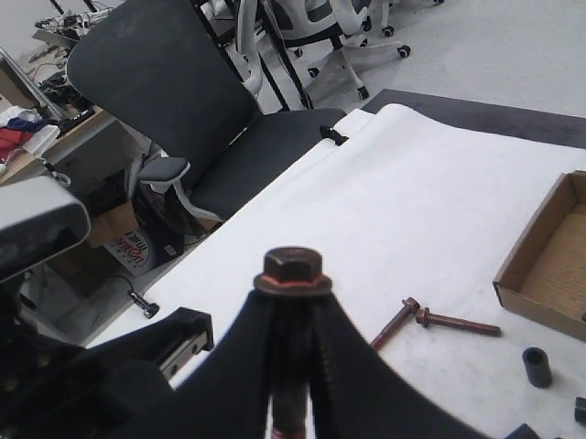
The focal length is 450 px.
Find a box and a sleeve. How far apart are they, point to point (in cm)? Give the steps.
Box: pixel (549, 265), depth ≈ 43.0 cm
Sleeve: pixel (537, 367), depth ≈ 34.5 cm
Offset across the image ≈ 8.7 cm
Depth offset = 43.0 - 34.5 = 8.5 cm
Straight-line distance = √(offset across the image² + depth offset²) = √(8.7² + 8.5²) = 12.2 cm
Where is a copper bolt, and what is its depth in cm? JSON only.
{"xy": [291, 273], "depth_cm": 10.6}
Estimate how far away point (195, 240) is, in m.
2.124
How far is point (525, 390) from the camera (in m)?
0.365
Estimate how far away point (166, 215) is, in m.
2.096
